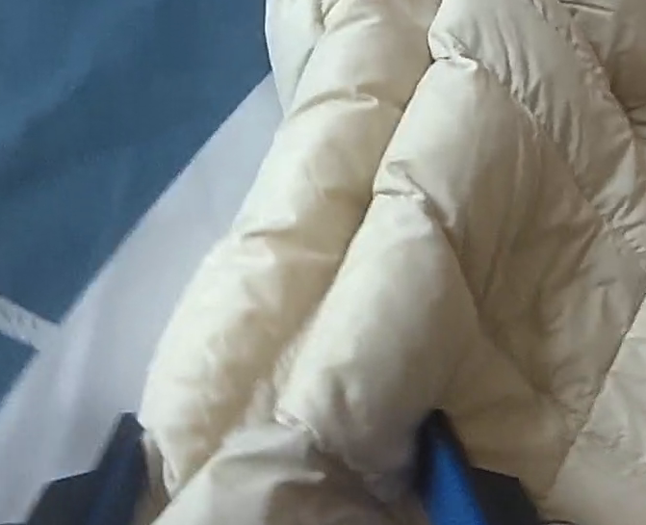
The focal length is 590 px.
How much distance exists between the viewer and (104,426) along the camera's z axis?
0.400ft

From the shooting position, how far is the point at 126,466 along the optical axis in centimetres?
9.0

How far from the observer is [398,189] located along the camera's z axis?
0.371 ft

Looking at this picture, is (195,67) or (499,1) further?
(195,67)

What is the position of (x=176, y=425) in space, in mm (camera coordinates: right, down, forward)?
(-25, 27, 95)

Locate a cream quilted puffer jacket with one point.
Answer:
(520, 251)

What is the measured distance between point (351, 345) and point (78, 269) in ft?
0.23

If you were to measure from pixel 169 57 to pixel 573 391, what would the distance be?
14.6 centimetres

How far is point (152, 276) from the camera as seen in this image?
0.14m

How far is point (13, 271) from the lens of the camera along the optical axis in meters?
0.12

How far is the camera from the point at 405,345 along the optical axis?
0.331 feet

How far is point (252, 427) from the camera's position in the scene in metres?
0.10

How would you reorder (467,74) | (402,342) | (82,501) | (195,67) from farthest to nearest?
(195,67), (467,74), (402,342), (82,501)

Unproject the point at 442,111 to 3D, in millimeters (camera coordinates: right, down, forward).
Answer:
(25, -31, 118)

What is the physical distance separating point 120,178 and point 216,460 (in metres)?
0.08

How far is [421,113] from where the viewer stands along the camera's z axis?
120mm

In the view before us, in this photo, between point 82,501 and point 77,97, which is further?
point 77,97

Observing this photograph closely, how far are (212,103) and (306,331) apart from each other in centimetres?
8.6
